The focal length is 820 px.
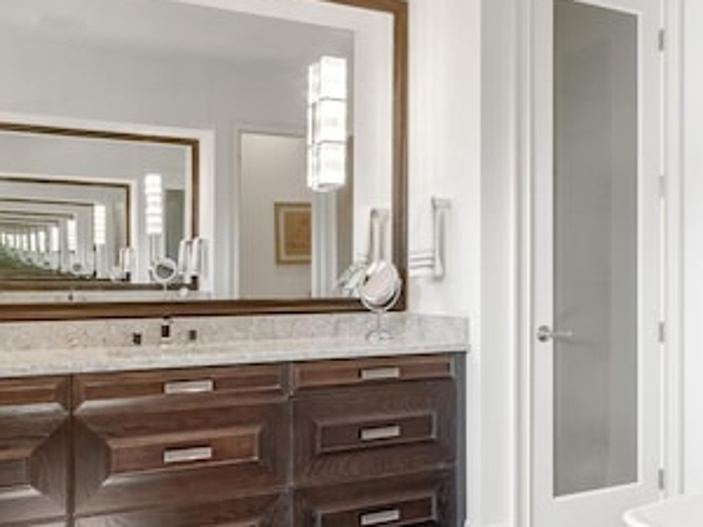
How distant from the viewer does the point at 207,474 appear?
2.84m

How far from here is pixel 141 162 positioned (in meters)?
3.41

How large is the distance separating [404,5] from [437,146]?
690mm

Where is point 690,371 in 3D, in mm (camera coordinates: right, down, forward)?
(1517, 483, 3504)

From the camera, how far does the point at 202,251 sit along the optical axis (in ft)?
11.2

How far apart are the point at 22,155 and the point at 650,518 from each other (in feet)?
8.25

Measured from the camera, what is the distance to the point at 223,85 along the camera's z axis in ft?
11.5

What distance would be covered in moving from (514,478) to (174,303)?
151 centimetres

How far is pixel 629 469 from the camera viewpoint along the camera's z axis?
3.47 meters

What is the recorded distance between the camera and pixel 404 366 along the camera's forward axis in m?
3.16

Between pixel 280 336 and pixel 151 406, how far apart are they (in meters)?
0.80

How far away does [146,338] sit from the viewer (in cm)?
326

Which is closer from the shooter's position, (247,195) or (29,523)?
(29,523)

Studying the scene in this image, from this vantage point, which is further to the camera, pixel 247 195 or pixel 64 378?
pixel 247 195

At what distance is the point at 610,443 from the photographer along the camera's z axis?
344 centimetres

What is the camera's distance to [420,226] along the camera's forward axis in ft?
11.3

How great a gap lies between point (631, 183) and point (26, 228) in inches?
95.2

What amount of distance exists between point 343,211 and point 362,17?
0.86 metres

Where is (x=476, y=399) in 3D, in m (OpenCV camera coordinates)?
(0.50, 0.54, 3.19)

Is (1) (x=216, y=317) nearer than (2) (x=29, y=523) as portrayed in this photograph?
No

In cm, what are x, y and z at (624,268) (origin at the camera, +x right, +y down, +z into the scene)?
(120, 2, 346)
